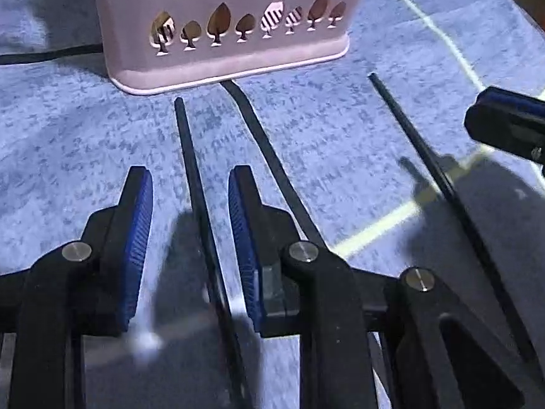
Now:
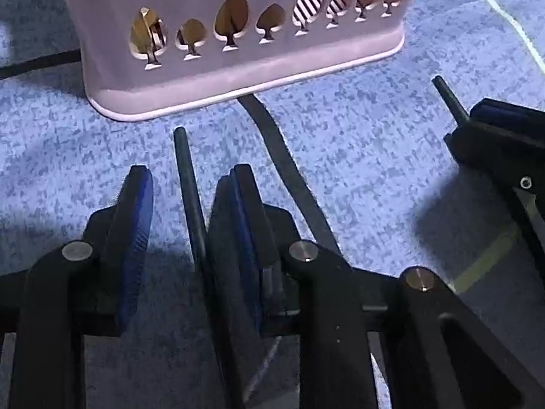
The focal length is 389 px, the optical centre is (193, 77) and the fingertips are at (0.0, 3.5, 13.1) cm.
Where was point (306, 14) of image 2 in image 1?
[271, 22]
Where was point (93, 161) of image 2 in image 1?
[116, 118]
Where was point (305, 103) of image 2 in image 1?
[269, 87]
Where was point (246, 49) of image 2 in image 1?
[228, 45]
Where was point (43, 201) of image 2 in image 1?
[77, 145]
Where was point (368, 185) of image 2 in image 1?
[314, 145]
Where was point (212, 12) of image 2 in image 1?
[206, 17]
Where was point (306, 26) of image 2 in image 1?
[271, 31]
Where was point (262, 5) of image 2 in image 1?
[240, 15]
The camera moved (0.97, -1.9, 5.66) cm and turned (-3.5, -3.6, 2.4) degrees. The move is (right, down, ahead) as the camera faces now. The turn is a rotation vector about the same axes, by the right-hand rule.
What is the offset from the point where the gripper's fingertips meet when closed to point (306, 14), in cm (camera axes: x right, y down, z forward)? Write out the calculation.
Same point in image 1: (271, 22)
Lens distortion: small
With the camera's turn undone = (271, 22) rotated by (3.5, 3.6, -2.4) degrees = (295, -7)
Disparity in y = -7 − 14 = -21 px
Pixels from centre = -7 − 77 = -84 px
Depth = (focal length × move down − pixels from centre × move ahead) / disparity = (389 × (-1.9) − (-84) × 5.66) / (-21) = (-739.1 − (-475.44)) / (-21) = -263.66 / (-21) = 12.6 cm
Right of the camera ≈ 3.8 cm
Down from the camera ≈ -2.1 cm
From the fingertips = (right, down, depth) − fingertips = (3.8, -2.1, 12.6) − (0.0, 3.5, 13.1) = (3.8, -5.6, -0.5) cm
If I closed now, would that point be between the fingertips? no
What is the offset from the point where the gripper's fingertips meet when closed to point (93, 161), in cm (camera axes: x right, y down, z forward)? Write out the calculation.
Same point in image 1: (116, 118)
Lens distortion: small
With the camera's turn undone = (116, 118) rotated by (3.5, 3.6, -2.4) degrees = (143, 96)
Disparity in y = 96 − 161 = -65 px
Pixels from centre = 96 − 77 = 19 px
Depth = (focal length × move down − pixels from centre × move ahead) / disparity = (389 × (-1.9) − 19 × 5.66) / (-65) = (-739.1 − 107.54) / (-65) = -846.64 / (-65) = 13.0 cm
Right of the camera ≈ -3.5 cm
Down from the camera ≈ 2.9 cm
From the fingertips = (right, down, depth) − fingertips = (-3.5, 2.9, 13.0) − (0.0, 3.5, 13.1) = (-3.5, -0.6, -0.1) cm
If I closed now, would that point be between the fingertips? maybe
